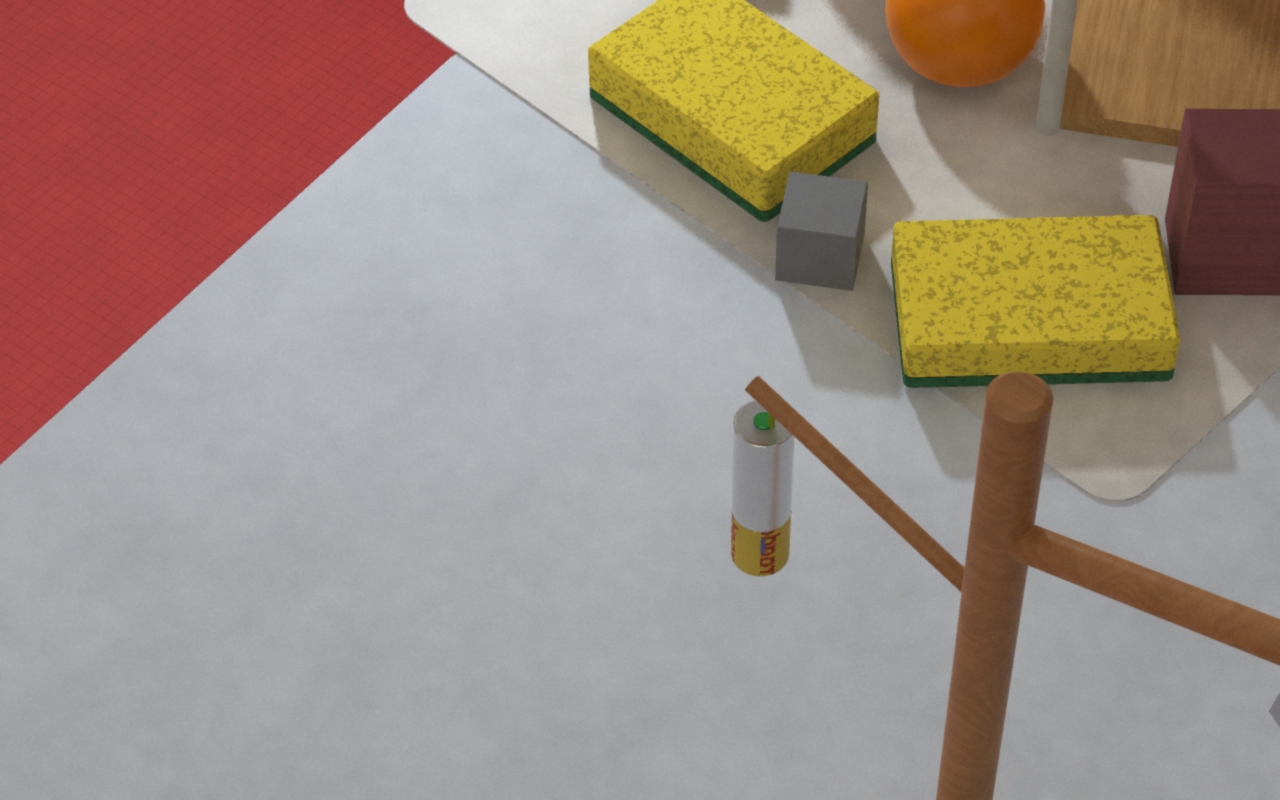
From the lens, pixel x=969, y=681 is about 2.8 ft away.
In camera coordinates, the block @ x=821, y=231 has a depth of 4.0 ft.
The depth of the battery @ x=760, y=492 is 2.8 ft.
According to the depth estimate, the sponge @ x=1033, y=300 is 3.9 ft from the camera.
